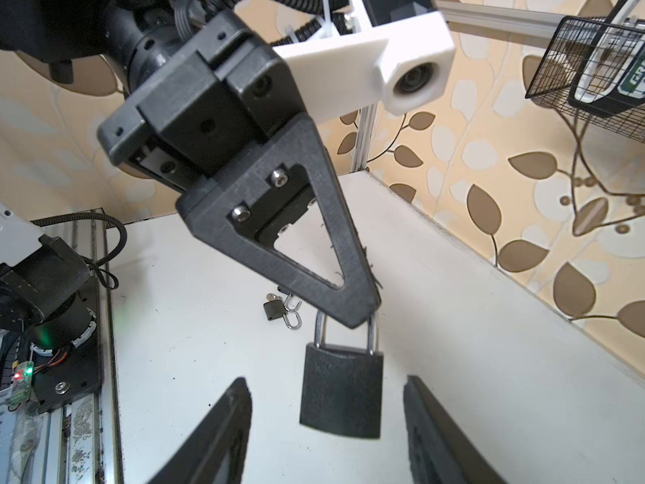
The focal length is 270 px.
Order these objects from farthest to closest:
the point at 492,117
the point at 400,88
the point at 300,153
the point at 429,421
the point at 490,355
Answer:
the point at 492,117 > the point at 490,355 > the point at 400,88 > the point at 300,153 > the point at 429,421

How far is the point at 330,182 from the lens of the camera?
0.358 ft

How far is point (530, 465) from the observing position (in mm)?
345

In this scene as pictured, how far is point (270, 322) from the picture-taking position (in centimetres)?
45.9

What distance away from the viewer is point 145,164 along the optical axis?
0.101 meters

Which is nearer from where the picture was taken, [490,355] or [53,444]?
[53,444]

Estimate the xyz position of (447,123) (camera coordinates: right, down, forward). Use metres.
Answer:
(0.306, -0.272, 0.654)

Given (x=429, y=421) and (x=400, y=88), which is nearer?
(x=429, y=421)

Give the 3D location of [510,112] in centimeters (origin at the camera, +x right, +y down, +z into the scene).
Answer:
(38.0, -24.5, 53.8)

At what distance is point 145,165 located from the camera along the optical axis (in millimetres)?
101

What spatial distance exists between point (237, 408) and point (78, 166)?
2.284 ft

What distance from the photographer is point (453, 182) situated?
0.685 metres

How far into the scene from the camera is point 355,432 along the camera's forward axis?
102 mm

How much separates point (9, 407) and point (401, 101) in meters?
0.509

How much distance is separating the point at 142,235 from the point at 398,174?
68.5 cm

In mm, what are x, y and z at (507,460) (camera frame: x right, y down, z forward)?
(234, 259, 347)

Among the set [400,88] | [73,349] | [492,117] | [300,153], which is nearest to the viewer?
[300,153]

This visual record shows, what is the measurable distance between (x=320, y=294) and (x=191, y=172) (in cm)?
7.2

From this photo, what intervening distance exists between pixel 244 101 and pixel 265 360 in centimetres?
38.6

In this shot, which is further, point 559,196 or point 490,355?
point 559,196

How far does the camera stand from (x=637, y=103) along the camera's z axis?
30.3cm

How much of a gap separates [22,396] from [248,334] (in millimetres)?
261

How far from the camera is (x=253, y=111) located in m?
0.096
